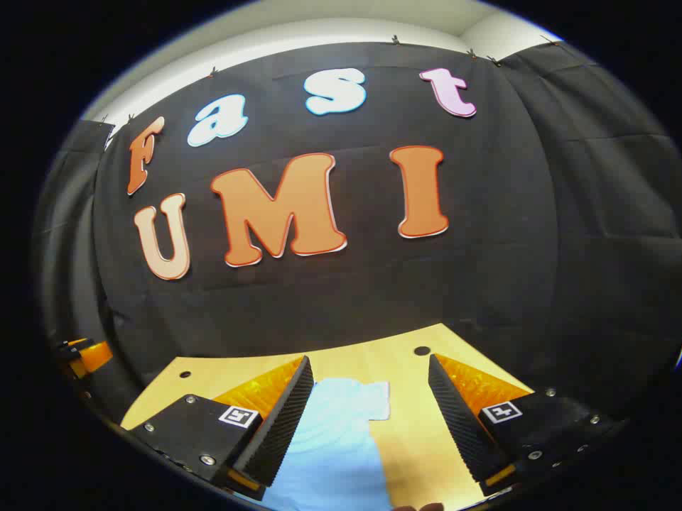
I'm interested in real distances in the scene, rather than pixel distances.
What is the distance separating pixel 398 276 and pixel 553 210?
0.580 meters

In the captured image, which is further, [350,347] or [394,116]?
[350,347]

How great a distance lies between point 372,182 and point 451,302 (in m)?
0.536

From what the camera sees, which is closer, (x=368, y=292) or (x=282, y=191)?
(x=282, y=191)

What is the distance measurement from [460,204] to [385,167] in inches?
10.96

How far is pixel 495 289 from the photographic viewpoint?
2.140 feet

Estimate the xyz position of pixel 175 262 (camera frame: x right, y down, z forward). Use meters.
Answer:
(-0.540, 0.022, 0.597)

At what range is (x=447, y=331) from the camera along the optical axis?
665 mm

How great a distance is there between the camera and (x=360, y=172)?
1.940 ft

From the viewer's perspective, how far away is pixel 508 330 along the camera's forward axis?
0.611 meters

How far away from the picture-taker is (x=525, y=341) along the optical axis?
55.6 centimetres

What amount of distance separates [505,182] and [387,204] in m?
0.439

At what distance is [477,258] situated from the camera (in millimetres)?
689

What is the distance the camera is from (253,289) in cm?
65.0

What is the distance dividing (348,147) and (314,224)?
266mm

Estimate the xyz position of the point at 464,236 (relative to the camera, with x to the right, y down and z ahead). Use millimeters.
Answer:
(405, -73, 667)

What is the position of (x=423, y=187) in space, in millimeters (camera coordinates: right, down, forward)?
(238, -233, 615)

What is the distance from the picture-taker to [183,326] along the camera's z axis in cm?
66.0

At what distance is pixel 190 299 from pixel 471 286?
98.6cm

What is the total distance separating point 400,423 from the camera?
12.66 inches
